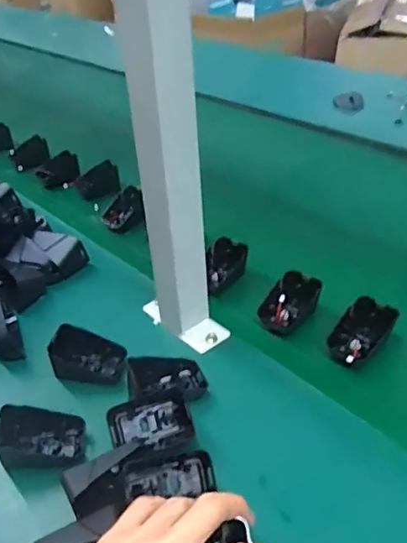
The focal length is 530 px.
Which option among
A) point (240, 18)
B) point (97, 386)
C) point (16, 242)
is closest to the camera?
point (97, 386)

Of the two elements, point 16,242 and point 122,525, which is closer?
point 122,525

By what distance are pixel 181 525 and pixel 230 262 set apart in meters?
0.373

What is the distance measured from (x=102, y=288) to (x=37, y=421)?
0.229m

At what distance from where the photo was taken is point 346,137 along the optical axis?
3.360 ft

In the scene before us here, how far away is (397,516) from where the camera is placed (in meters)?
0.386

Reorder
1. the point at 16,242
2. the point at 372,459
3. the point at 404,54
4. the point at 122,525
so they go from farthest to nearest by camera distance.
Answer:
the point at 404,54 > the point at 16,242 > the point at 372,459 > the point at 122,525

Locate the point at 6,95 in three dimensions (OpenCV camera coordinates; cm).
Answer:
(-67.9, -60.5, 184.9)

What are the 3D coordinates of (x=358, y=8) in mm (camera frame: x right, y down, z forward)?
(645, -1090, 2264)

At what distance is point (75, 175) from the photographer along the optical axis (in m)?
0.891

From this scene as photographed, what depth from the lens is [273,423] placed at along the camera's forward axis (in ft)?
1.497

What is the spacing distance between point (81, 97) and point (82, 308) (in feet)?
4.491

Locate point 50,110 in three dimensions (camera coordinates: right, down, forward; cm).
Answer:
(-53.1, -55.9, 186.6)

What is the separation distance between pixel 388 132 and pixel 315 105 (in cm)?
18.1

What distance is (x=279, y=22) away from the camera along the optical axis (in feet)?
6.790

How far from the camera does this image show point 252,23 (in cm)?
202.5

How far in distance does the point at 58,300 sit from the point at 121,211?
0.614ft

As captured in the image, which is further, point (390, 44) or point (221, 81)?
point (390, 44)

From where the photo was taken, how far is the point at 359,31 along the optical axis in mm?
2199

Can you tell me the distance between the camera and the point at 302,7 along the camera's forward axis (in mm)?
2119

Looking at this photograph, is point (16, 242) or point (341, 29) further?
point (341, 29)

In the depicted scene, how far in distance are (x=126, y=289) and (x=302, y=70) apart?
0.833m

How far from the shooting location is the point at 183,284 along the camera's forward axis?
54.2 centimetres
